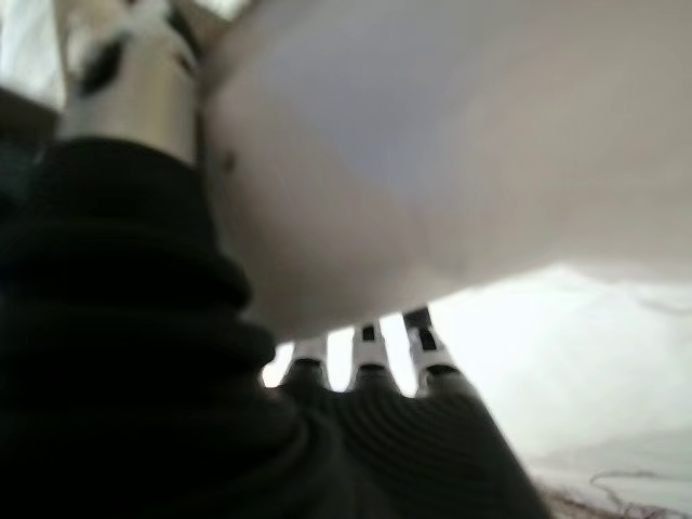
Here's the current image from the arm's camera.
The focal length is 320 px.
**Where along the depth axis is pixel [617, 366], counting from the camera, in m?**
0.258

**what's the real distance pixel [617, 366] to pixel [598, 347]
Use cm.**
2.6

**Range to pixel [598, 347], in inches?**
10.1

